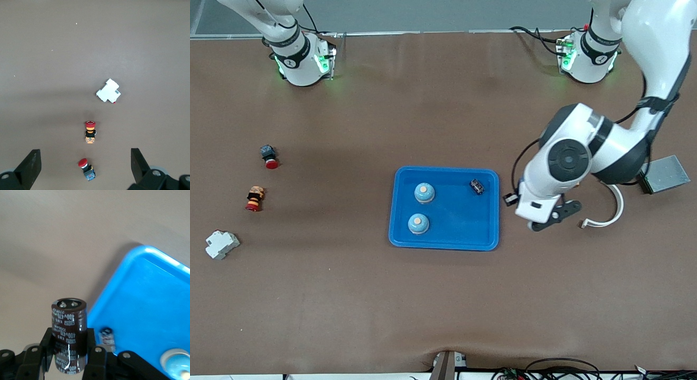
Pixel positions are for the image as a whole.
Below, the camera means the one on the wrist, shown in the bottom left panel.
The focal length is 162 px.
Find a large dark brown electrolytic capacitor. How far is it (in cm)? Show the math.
Position in the image: (68, 323)
Opposite edges: (53, 336), (86, 335)
Apparent span = √((86 - 53)² + (336 - 335)²) = 33 px
Physical span ≈ 2.9 cm
Distance from the camera = focal length × physical span / apparent span = 162 × 2.9 / 33 = 14.2 cm
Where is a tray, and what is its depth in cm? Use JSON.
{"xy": [154, 292], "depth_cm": 31.9}
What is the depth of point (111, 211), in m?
0.284
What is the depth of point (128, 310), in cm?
33.4
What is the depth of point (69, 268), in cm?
32.0
